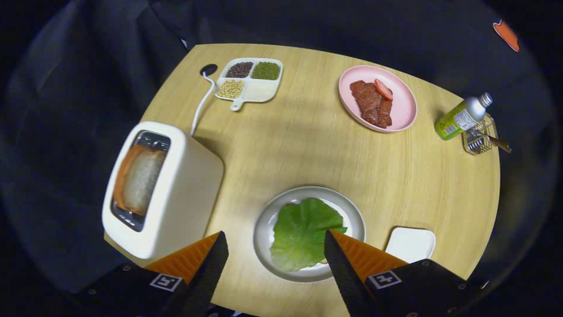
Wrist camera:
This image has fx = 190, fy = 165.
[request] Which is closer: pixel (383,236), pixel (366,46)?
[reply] pixel (383,236)
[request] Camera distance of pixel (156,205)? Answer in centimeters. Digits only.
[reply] 19.7
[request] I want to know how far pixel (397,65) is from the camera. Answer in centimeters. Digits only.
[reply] 49.1
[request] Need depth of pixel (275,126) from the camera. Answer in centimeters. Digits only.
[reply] 40.9
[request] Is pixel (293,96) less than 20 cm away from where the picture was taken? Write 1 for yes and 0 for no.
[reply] 0
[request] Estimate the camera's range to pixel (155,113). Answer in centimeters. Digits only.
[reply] 45.0
